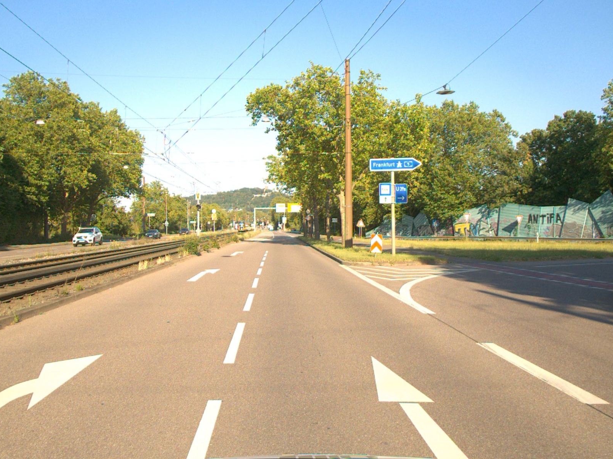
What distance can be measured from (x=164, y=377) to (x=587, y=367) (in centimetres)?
486

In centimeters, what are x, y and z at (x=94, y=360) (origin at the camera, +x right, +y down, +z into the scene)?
(-249, 146, 721)

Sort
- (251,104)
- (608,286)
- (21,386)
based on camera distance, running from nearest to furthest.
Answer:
1. (21,386)
2. (608,286)
3. (251,104)

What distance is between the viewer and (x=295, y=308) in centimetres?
1209

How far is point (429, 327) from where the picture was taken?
9947 mm

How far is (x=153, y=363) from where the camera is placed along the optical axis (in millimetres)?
6956

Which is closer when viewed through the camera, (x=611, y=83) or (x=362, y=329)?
(x=362, y=329)

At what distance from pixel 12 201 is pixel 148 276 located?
4731 cm

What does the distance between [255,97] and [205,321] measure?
122 feet

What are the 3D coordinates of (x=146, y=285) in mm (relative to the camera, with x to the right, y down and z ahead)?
(-4311, 1428, 16557)

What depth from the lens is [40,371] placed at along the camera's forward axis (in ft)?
21.6

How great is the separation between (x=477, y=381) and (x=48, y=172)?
66031 mm

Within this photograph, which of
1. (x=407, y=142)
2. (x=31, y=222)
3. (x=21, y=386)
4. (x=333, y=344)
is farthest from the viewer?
(x=31, y=222)

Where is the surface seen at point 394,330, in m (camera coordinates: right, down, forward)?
(1.37, 1.49, 9.64)

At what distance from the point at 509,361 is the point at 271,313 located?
490 cm

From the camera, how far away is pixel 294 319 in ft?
35.1

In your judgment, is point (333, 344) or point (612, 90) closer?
point (333, 344)

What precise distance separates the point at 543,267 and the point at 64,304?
22.2 meters

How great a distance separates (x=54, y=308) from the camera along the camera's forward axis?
11.3 metres

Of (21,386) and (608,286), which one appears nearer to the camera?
(21,386)

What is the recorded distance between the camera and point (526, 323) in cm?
1072

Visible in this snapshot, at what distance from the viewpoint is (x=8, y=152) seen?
64.0 meters

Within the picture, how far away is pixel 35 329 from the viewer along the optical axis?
9.28m
